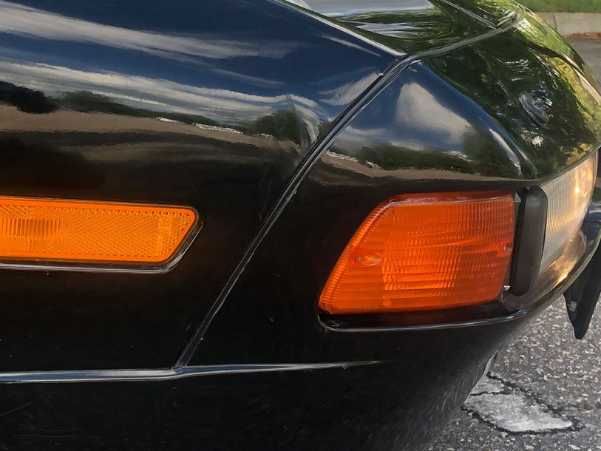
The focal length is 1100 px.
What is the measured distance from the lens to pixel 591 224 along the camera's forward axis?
1.70 meters

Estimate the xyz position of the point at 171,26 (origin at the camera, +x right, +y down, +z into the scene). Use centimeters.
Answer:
(-14, -21, 116)

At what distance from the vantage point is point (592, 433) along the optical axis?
92.2 inches

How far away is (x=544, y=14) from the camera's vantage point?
40.0 feet

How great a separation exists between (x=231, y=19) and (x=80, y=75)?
0.62ft

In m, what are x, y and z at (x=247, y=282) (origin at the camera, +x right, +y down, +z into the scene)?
(-0.06, 0.06, 1.17)

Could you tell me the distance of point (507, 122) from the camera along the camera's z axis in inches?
52.9

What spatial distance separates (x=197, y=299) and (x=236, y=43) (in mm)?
278

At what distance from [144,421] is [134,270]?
0.59 ft

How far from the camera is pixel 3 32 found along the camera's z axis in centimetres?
109

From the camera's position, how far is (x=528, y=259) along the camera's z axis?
4.43 ft

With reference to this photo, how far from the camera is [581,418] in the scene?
95.0 inches

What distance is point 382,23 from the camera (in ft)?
4.52

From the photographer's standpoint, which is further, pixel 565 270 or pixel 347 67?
pixel 565 270

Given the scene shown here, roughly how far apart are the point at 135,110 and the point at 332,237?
0.25 metres

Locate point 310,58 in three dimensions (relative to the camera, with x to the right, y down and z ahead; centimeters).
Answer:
(1, -18, 121)

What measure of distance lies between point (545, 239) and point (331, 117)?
0.36m

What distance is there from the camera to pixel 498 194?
1.29 m

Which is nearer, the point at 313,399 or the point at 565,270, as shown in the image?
the point at 313,399

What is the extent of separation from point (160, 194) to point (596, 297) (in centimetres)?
93

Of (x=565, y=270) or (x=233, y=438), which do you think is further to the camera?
(x=565, y=270)
